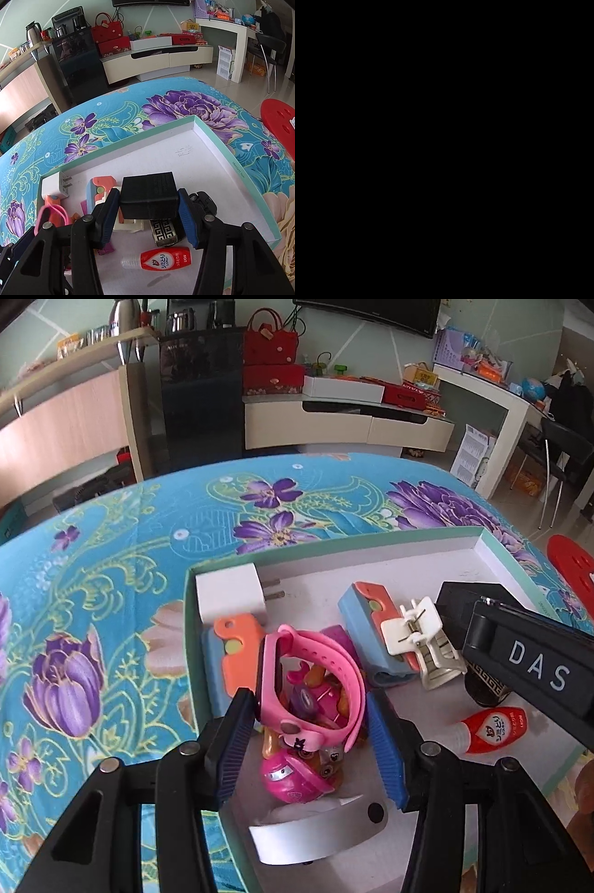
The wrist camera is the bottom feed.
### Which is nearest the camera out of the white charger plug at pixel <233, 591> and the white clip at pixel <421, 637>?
the white clip

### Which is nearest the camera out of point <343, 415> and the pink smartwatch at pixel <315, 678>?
the pink smartwatch at pixel <315, 678>

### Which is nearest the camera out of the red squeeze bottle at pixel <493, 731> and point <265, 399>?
the red squeeze bottle at pixel <493, 731>

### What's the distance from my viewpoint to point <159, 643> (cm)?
17.6 cm

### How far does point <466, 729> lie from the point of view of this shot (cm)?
12.5 cm

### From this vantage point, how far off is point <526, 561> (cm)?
26.2 cm

